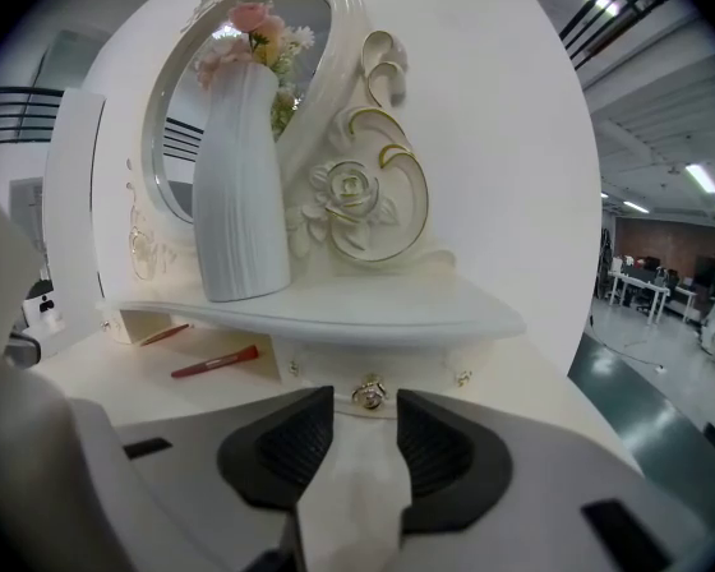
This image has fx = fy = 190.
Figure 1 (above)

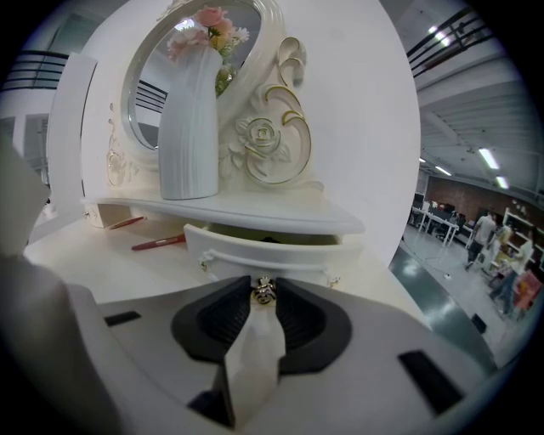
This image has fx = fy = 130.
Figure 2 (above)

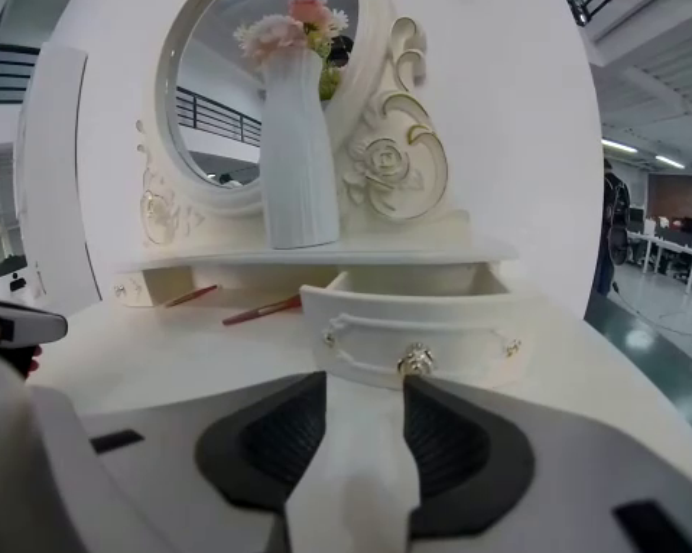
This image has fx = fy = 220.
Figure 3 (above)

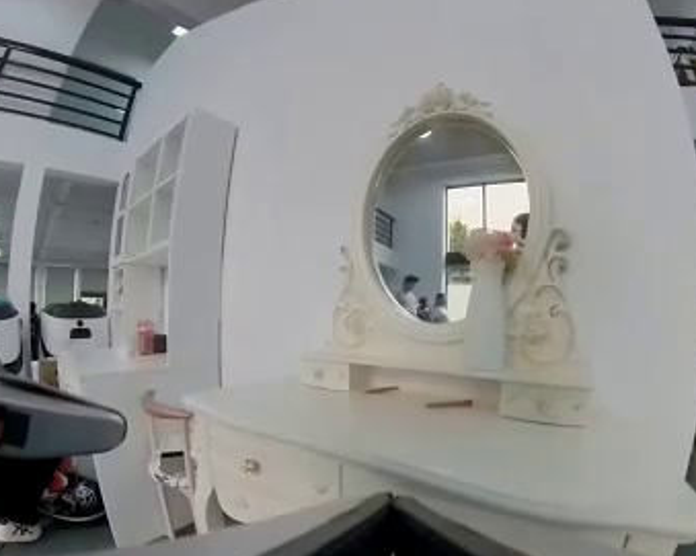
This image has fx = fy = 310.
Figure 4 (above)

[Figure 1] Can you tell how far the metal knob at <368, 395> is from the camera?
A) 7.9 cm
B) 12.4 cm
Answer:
B
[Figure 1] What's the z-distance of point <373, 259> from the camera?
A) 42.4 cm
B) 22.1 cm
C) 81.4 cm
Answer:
B
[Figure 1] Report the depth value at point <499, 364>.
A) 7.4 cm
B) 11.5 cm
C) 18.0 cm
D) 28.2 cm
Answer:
C
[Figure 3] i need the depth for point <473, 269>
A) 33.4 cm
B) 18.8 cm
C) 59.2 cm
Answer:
B
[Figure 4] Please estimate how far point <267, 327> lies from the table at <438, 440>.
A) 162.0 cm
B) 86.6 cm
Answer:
B
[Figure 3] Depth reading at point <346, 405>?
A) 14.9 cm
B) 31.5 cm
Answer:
A
